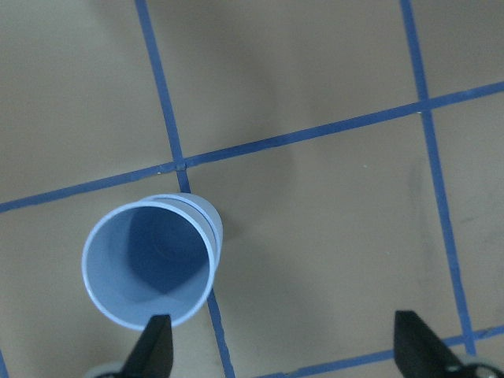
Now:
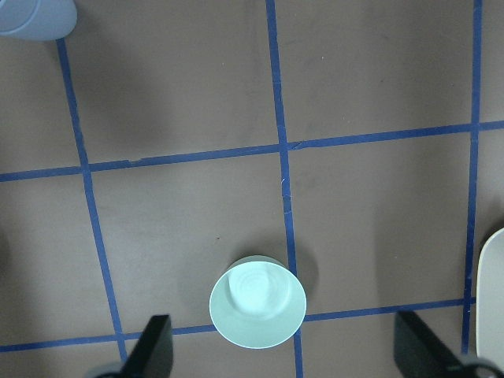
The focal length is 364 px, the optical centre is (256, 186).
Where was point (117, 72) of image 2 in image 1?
[267, 277]
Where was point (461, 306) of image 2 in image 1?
out of view
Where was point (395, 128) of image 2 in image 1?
out of view
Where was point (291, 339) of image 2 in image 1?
out of view
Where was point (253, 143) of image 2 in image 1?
hidden
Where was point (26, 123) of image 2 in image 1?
hidden
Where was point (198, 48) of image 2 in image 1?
[358, 240]
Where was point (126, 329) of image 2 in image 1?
out of view
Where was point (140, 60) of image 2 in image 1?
[292, 261]
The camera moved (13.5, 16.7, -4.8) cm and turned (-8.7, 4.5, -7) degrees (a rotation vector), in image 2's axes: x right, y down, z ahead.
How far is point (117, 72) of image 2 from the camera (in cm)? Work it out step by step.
In image 1: (267, 277)
Lens distortion: small
Without the rotation = (267, 277) rotated by (8.7, -4.5, 7) degrees = (231, 219)
Shift in y = 219 − 72 = 147 px
Pixels from centre = 219 − 186 = 33 px
Depth = (focal length × move down − pixels from centre × move ahead) ÷ shift = (364 × 16.7 − 33 × (-4.8)) ÷ 147 = (6078.8 − (-158.4)) ÷ 147 = 6237.2 ÷ 147 = 42.4 cm
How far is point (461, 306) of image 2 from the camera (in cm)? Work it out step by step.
In image 1: out of view, so can't triangulate
Depth by eye ≈ 50.4 cm
